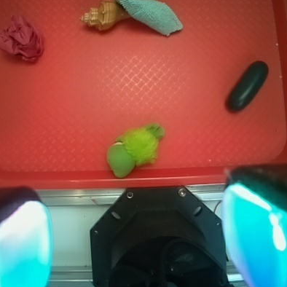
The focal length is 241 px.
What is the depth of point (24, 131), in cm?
28.4
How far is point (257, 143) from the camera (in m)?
0.29
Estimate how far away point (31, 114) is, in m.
0.29
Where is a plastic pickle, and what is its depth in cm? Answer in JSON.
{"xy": [247, 85], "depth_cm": 27.6}
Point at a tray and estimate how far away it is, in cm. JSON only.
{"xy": [64, 159], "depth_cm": 28.2}
